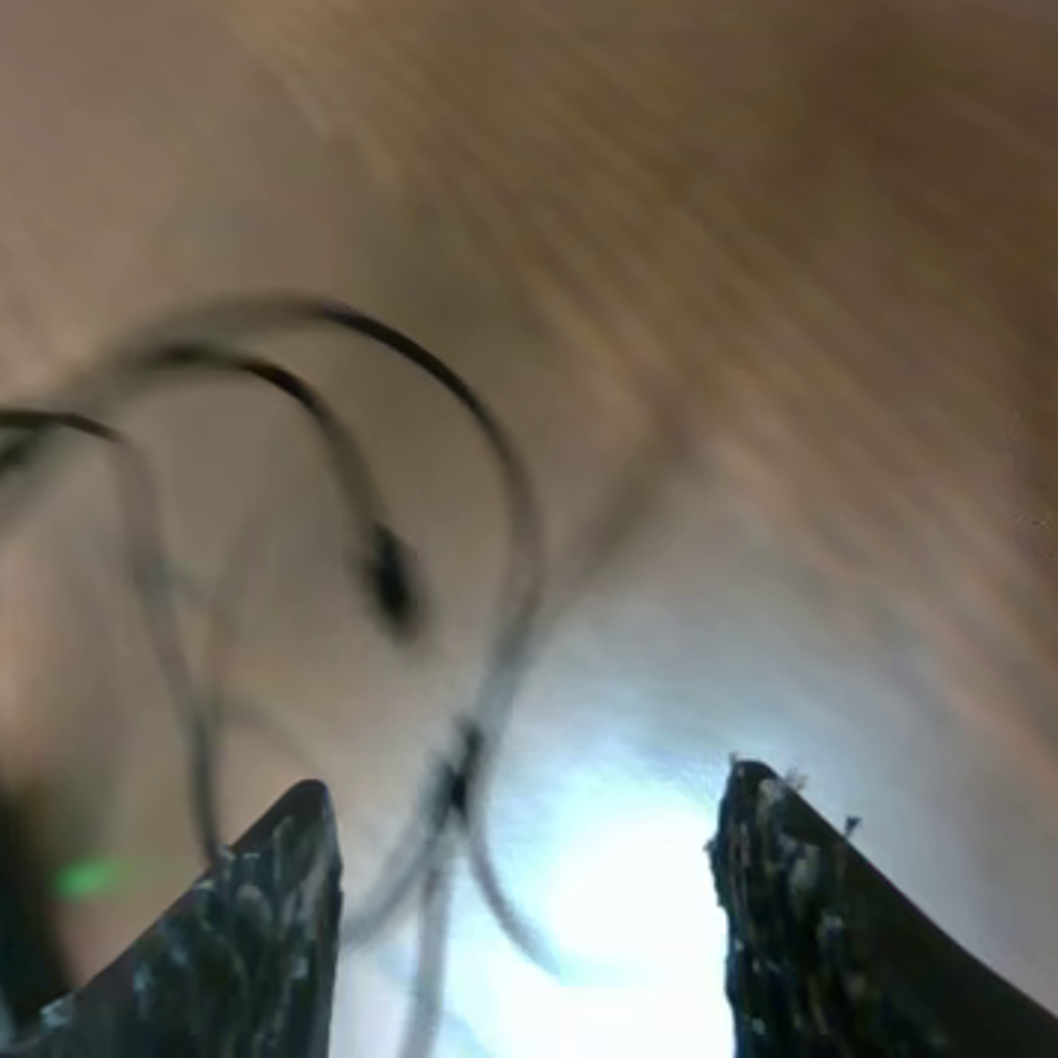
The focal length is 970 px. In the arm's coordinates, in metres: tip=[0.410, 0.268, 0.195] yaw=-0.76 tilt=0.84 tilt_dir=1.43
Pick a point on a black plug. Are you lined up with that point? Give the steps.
Black plug: pixel (389, 558)
Spot straight below the gripper: (908, 788)
Offset right in the image ≈ -0.185 m
Offset up in the image ≈ 0.081 m
Image right, in the arm's axes = (cos(yaw), sin(yaw)) = (cos(-0.76), sin(-0.76)) = (0.725, -0.689)
Image up, in the arm's axes = (-sin(yaw), cos(yaw)) = (0.689, 0.725)
Move = offset right × image right + offset up × image up = -0.185 × (0.725, -0.689) + 0.081 × (0.689, 0.725) = (-0.078, 0.186) m
Goal = tip + move = (0.410, 0.268) + (-0.078, 0.186) = (0.332, 0.454) m
Length of the move = √((-0.078)² + 0.186²) = 0.202 m
Lined up (within 0.02 m)? 0.202 ≥ 0.02, so no
